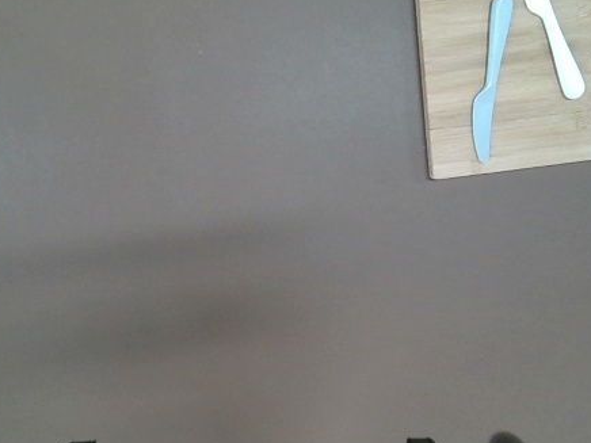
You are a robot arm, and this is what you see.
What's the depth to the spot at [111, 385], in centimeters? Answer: 63.5 cm.
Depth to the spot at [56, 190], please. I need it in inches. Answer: 23.7 in.
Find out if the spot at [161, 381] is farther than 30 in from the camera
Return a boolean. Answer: False
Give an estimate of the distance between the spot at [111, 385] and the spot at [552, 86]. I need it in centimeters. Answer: 61.7 cm.
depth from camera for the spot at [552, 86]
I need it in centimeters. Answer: 57.8 cm.
